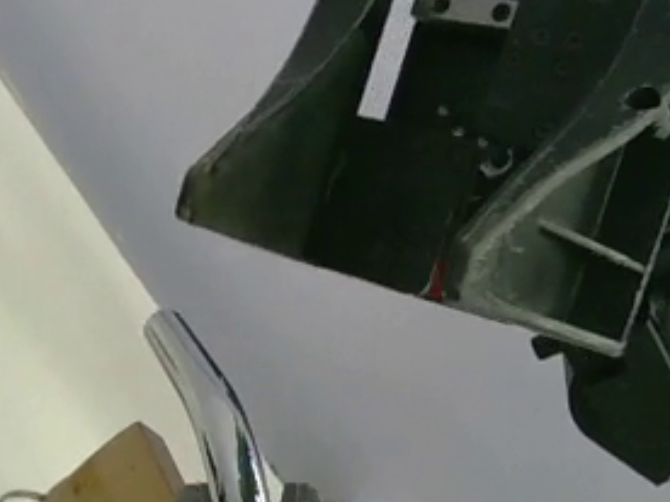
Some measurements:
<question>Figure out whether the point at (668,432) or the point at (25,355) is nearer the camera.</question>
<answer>the point at (668,432)</answer>
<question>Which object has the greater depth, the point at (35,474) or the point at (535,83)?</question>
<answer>the point at (35,474)</answer>
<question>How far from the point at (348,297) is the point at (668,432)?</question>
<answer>approx. 46 centimeters</answer>
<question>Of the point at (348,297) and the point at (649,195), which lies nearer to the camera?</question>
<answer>the point at (649,195)</answer>
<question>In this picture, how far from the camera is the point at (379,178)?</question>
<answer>approx. 30 centimeters</answer>
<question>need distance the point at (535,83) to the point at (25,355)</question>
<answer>approx. 43 centimeters</answer>
